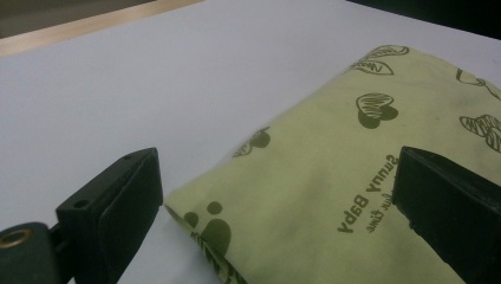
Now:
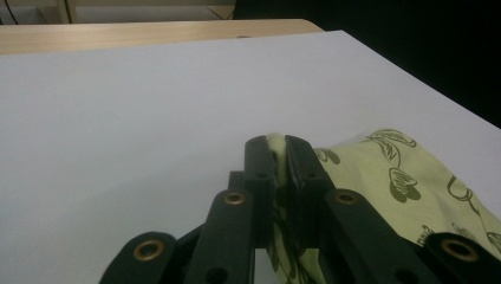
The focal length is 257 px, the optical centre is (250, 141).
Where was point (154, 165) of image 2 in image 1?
[30, 184]
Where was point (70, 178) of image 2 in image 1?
out of view
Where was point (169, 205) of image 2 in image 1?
hidden
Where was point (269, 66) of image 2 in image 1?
[187, 38]
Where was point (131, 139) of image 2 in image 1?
[0, 161]
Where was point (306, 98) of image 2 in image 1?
[233, 60]
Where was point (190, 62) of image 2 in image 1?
[88, 56]
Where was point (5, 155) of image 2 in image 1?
out of view
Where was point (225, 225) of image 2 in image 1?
on the gripper
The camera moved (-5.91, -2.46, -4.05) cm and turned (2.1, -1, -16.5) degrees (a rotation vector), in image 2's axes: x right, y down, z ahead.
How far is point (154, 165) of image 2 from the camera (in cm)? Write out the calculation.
Same point in image 1: (30, 184)
Lens distortion: small
With the camera's turn undone = (30, 184) rotated by (-2.1, 1, 16.5) degrees = (33, 130)
Shift in x = 33 - 154 = -121 px
Pixels from centre = 33 - 250 = -217 px
Depth = (focal length * move right - pixels from centre * move ahead) / shift = (257 * (-5.91) - (-217) * (-4.05)) / (-121) = (-1518.87 - 878.85) / (-121) = -2397.72 / (-121) = 19.8 cm
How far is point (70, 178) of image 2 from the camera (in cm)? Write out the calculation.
Same point in image 1: out of view, so can't triangulate
Estimated depth: about 17.2 cm
